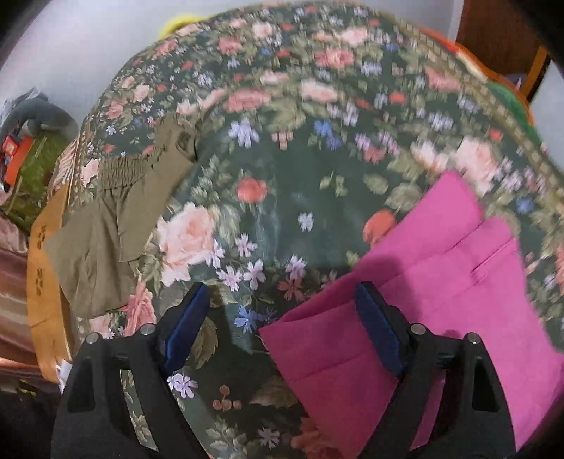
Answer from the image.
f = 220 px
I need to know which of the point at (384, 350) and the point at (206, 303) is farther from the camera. the point at (206, 303)
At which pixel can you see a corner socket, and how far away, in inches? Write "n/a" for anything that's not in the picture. n/a
